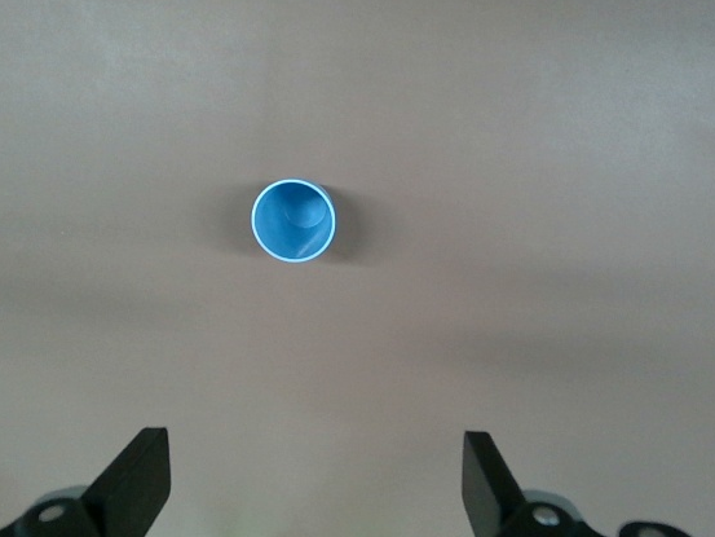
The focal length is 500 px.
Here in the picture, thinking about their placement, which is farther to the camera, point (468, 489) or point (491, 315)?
point (491, 315)

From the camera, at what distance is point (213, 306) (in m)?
0.596

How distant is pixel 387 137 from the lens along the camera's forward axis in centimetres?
54.7

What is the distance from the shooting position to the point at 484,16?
0.514 m

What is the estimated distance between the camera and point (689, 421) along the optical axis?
63.1 cm

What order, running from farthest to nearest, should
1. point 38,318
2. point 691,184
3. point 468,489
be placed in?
point 38,318, point 691,184, point 468,489

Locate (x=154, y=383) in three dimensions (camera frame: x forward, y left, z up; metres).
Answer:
(0.622, 0.253, -0.143)

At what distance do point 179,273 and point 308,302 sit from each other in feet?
0.511

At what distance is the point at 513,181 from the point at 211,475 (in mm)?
528

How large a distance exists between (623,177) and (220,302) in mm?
484

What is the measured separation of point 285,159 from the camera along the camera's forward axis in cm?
55.3

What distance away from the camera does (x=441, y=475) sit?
2.142ft

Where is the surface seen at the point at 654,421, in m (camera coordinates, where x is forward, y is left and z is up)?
(0.632, -0.375, -0.192)

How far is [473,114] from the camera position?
0.540 m

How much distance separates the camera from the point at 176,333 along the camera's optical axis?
606mm

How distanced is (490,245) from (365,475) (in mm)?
338

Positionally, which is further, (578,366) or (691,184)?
(578,366)

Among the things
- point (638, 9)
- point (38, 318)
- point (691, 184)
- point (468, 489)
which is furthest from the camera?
point (38, 318)

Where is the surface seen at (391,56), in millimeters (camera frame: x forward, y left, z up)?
(525, -36, 225)

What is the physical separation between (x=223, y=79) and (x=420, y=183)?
242 mm

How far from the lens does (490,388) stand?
0.622 metres

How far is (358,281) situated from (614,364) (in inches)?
13.01
